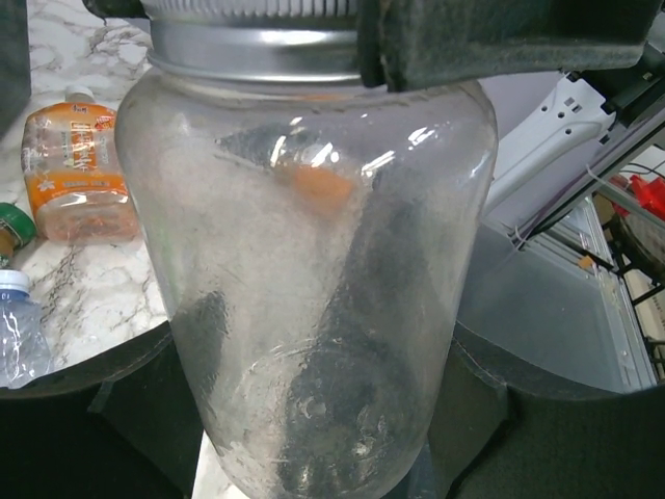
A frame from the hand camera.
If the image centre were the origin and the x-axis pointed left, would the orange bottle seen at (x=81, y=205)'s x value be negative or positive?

positive

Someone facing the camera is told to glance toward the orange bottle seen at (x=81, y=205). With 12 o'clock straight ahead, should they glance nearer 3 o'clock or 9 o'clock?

3 o'clock

